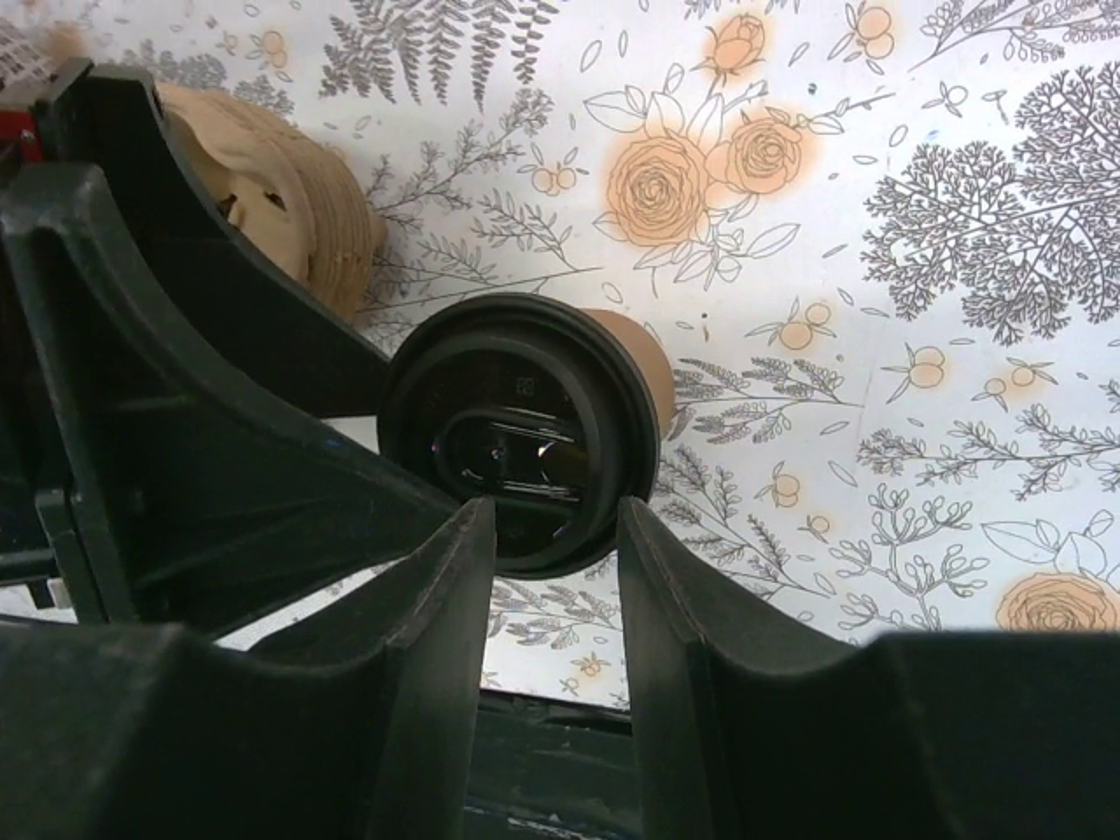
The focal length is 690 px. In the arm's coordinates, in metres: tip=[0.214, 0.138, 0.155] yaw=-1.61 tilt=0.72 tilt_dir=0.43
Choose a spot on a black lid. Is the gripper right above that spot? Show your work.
Black lid: pixel (515, 403)
Where the gripper would land: (611, 466)
Offset right in the image ~ -0.029 m
Offset up in the image ~ 0.015 m
Image right, in the arm's axes = (cos(yaw), sin(yaw)) = (cos(-1.61), sin(-1.61)) = (-0.039, -0.999)
Image up, in the arm's axes = (-sin(yaw), cos(yaw)) = (0.999, -0.039)
Move = offset right * image right + offset up * image up = -0.029 * (-0.039, -0.999) + 0.015 * (0.999, -0.039) = (0.016, 0.028) m
New position = tip + move = (0.214, 0.138) + (0.016, 0.028) = (0.230, 0.166) m
Length of the move = sqrt(0.016**2 + 0.028**2) = 0.032 m
Lined up (within 0.02 m)? 0.032 >= 0.02, so no
